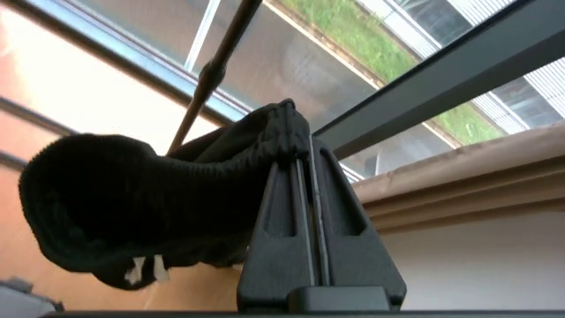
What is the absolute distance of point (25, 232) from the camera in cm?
80.9

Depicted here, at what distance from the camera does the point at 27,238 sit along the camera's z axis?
2.649 ft

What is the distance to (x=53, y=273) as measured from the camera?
803 millimetres
